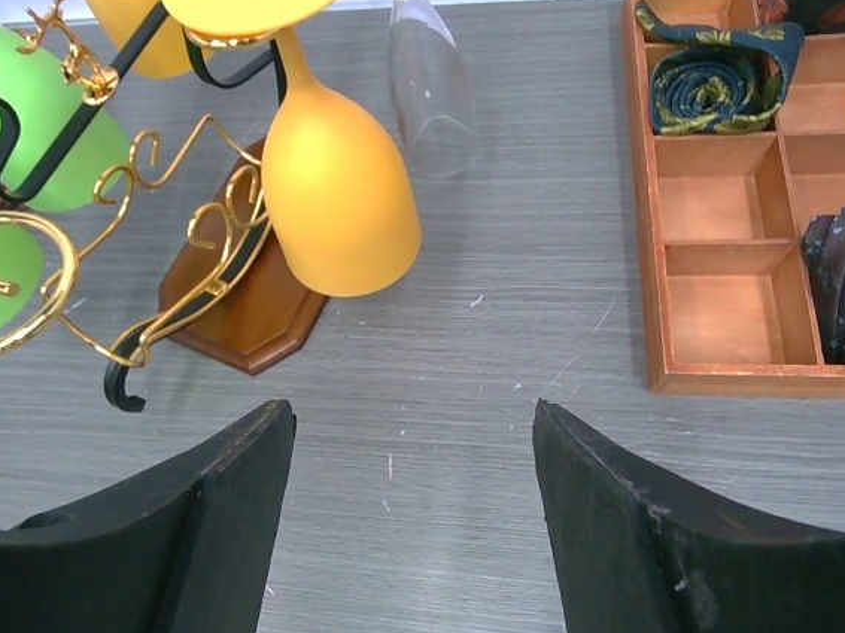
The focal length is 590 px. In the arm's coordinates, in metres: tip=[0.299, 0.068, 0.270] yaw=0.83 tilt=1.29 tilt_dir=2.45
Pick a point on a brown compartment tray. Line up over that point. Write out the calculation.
Brown compartment tray: at (728, 204)
Where the gripper would land: (478, 527)
Offset right in the picture ≈ 0.194 m
Offset up in the picture ≈ 0.224 m
Picture right, in the arm's axes = (cos(yaw), sin(yaw)) = (cos(0.83), sin(0.83)) = (0.675, 0.738)
Picture up, in the arm's axes = (-sin(yaw), cos(yaw)) = (-0.738, 0.675)
Move = offset right · picture right + offset up · picture up = 0.194 · (0.675, 0.738) + 0.224 · (-0.738, 0.675) = (-0.034, 0.294) m
Target = tip + move = (0.299, 0.068) + (-0.034, 0.294) = (0.265, 0.362) m
Length of the move = √((-0.034)² + 0.294²) = 0.296 m
Already lined up (within 0.02 m)? 0.296 ≥ 0.02, so no
